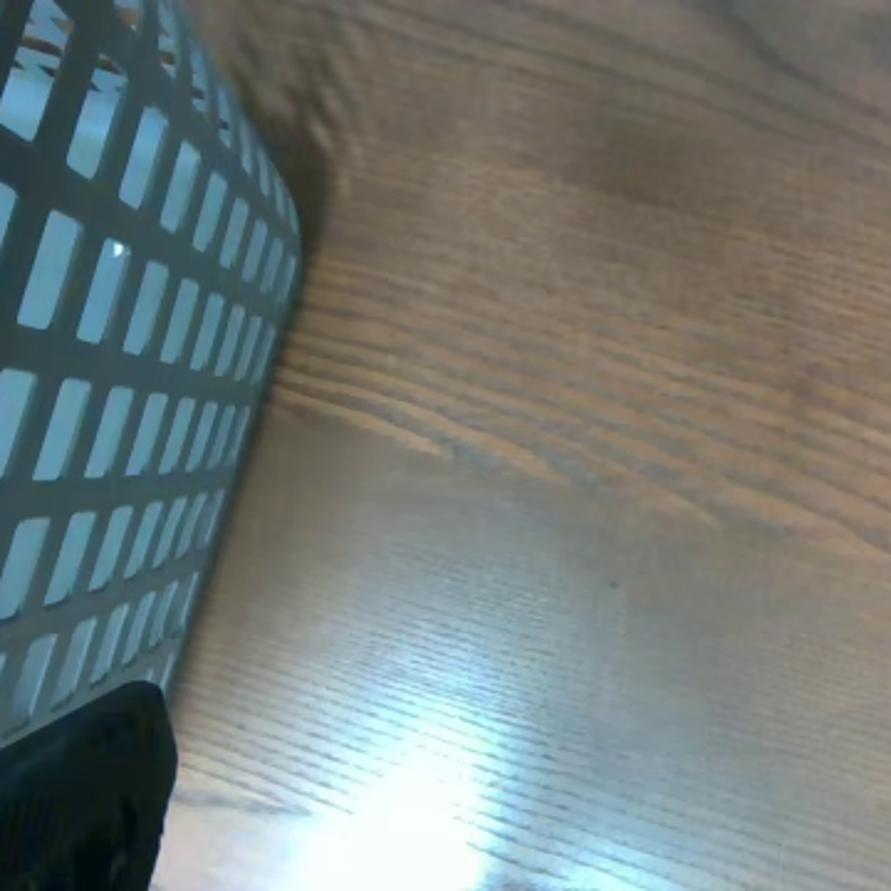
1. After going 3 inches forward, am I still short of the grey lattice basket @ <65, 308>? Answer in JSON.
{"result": true}
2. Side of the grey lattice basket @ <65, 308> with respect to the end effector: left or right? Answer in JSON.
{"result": "left"}
